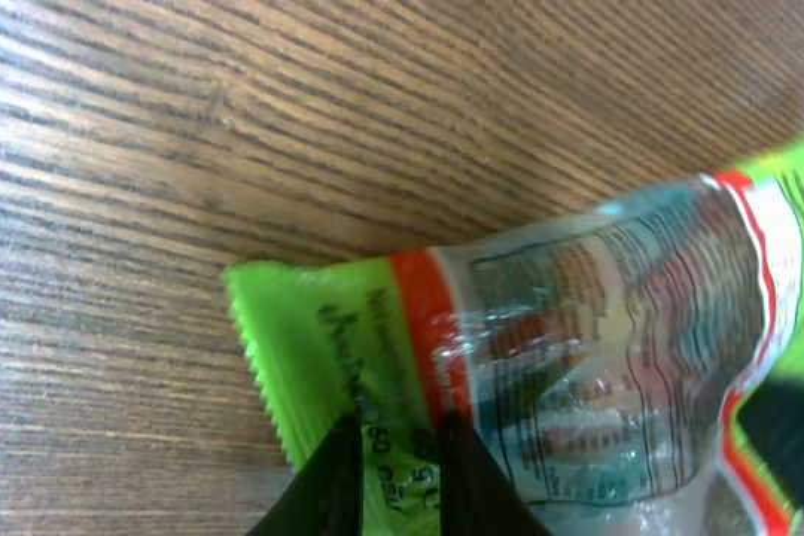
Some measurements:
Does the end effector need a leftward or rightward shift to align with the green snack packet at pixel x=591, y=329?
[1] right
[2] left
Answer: [1] right
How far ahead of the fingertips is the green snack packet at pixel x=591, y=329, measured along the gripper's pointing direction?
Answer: 1.7 cm
